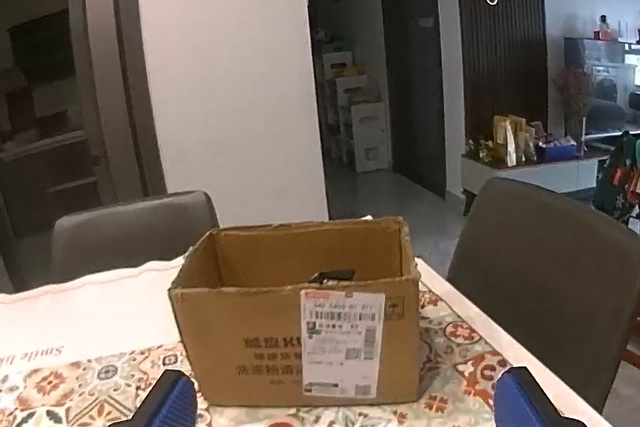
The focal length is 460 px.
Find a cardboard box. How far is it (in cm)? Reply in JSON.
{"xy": [268, 335], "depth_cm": 41.5}
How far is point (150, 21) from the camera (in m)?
1.318
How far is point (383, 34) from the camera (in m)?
3.432
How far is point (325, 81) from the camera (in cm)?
398.8
